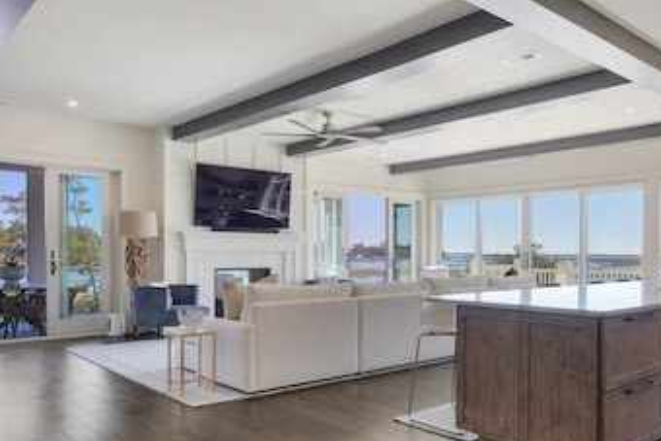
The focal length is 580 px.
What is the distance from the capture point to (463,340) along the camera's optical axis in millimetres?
3308

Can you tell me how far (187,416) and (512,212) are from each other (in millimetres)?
7948

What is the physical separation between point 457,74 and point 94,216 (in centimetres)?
537

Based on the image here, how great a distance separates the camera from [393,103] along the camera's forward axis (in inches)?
272

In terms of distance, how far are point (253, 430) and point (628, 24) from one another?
3818 mm

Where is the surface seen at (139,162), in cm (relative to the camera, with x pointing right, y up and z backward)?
(-260, 78, -859)

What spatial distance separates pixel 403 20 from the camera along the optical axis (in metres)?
4.37

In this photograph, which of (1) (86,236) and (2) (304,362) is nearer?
(2) (304,362)

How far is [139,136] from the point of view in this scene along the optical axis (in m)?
8.62

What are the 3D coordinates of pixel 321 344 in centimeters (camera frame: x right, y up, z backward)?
(-5, -104, -484)

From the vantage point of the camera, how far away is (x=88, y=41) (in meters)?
5.25

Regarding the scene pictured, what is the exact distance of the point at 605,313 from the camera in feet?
8.54

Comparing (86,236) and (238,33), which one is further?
(86,236)

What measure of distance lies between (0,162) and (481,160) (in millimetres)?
6845

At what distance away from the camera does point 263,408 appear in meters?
4.19

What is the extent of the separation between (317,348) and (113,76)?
348 cm

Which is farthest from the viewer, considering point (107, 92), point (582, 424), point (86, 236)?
point (86, 236)

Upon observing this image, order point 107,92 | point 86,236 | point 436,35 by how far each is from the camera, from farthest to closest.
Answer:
point 86,236 → point 107,92 → point 436,35

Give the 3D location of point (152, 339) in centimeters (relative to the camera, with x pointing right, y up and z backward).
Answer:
(-225, -155, -781)

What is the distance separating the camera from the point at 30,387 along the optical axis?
5072 millimetres

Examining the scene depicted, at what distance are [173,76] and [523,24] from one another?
12.1ft

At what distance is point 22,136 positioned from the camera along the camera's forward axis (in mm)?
7744
